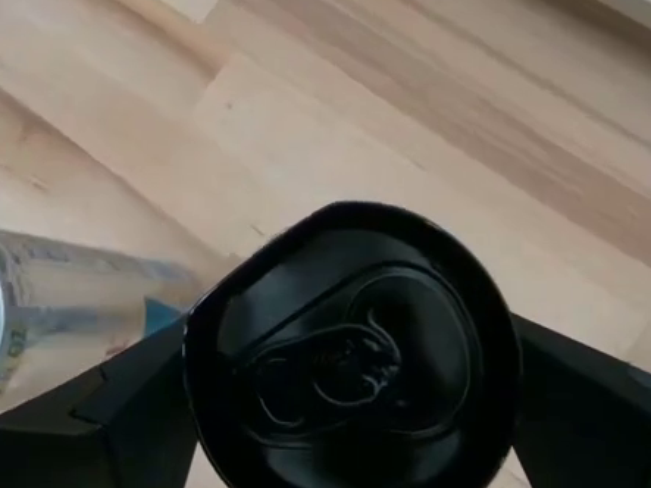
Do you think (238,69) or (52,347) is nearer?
(52,347)

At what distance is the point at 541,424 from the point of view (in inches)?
3.31

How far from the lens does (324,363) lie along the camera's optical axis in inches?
3.22

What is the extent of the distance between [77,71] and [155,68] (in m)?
0.047

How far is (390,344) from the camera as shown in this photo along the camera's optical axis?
8.2 centimetres

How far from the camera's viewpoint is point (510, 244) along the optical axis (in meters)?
0.229

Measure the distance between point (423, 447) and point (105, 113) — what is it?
24.9cm

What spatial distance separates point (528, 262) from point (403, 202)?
0.065 meters

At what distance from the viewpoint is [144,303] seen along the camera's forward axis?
0.579 feet

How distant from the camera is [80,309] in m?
0.136

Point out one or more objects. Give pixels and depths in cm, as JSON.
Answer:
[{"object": "black lid", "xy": [347, 349], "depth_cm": 8.2}]

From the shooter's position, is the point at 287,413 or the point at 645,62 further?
the point at 645,62

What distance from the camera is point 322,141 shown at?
9.60 inches

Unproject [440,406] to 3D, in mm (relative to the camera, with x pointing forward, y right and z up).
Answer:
(81, 19, -28)

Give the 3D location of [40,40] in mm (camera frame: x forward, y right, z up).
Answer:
(268, -166, 119)

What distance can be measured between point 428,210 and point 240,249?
96 millimetres

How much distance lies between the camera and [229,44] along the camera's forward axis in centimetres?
25.5
